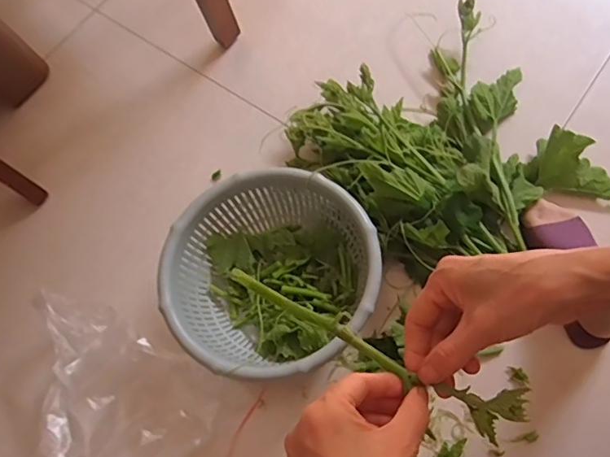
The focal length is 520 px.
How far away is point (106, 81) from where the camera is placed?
99.9 centimetres

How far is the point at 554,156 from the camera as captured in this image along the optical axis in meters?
0.746

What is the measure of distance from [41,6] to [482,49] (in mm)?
822

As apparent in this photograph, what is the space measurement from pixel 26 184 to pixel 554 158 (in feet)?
2.653

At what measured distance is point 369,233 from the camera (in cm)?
68.5

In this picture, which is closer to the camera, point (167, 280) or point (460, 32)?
point (167, 280)

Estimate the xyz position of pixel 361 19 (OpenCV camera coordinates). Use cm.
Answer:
(11.2, -38.4, 98.6)

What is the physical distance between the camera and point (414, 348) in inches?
12.93

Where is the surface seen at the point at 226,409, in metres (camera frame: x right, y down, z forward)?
(-0.103, 0.253, 0.735)

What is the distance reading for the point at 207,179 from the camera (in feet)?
2.888

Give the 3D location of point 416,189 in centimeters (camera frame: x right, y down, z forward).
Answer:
(16.1, -5.5, 71.9)

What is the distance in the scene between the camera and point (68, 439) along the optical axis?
2.160 feet

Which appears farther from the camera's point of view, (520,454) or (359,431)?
(520,454)

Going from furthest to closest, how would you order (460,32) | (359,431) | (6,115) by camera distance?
1. (6,115)
2. (460,32)
3. (359,431)

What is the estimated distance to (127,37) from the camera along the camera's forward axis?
1035 mm

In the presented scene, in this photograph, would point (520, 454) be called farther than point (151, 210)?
No

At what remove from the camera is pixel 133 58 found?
101.1 centimetres

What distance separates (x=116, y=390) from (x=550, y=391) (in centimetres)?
58.0

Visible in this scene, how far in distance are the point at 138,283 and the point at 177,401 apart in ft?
0.702

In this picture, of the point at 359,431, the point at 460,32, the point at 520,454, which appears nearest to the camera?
the point at 359,431

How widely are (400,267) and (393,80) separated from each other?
1.152 ft

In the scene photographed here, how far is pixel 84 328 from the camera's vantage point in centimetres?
74.2

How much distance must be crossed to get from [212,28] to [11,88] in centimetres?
34.7
